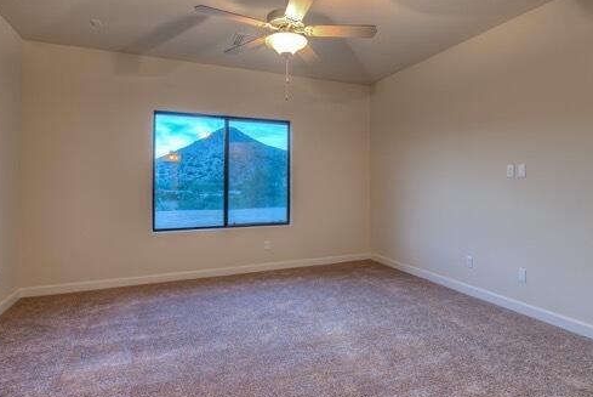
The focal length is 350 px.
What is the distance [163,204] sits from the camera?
4.34 m

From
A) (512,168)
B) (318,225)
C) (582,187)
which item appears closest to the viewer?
(582,187)

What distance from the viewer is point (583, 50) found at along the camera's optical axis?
281 cm

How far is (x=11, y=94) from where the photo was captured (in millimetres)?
3409

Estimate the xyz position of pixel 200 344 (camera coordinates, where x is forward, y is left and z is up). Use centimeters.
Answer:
(267, 74, -111)

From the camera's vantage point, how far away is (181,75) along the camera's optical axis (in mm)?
4330

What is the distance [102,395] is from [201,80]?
3592 millimetres

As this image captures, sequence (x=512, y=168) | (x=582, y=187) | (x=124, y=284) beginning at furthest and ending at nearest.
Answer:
(x=124, y=284) > (x=512, y=168) > (x=582, y=187)

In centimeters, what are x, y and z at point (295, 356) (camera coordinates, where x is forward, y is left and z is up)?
(248, 1, -112)

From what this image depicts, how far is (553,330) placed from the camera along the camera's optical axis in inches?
114

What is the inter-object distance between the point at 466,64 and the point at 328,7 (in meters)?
1.77

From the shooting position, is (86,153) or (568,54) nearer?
(568,54)

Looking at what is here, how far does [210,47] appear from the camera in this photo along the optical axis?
3.91 m

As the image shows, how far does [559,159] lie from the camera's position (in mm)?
2980

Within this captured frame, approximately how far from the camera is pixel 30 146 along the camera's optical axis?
3.72 meters

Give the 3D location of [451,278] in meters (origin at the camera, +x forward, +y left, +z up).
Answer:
(4.05, -1.79, -0.92)

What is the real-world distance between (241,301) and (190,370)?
4.35ft

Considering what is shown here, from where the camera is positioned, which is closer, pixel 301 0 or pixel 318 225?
pixel 301 0

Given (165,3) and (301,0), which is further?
(165,3)

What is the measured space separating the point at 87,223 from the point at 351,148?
144 inches

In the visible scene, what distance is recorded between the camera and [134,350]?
8.42 feet

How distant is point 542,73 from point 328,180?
284 centimetres

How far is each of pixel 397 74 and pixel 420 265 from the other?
2600 millimetres
